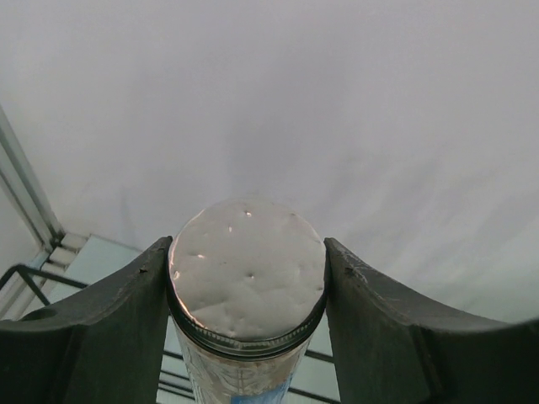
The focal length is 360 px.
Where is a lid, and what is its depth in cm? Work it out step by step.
Pixel: (246, 252)
Opposite edges: (247, 199), (247, 357)
Span in the image = 357 - 199 = 158 px
Real span ~ 5.7 cm
Distance from the camera = focal length * real span / span in the image = 360 * 5.7 / 158 = 13.0 cm
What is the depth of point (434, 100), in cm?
25.9
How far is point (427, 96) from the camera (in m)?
0.26
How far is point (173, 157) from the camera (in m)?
0.38
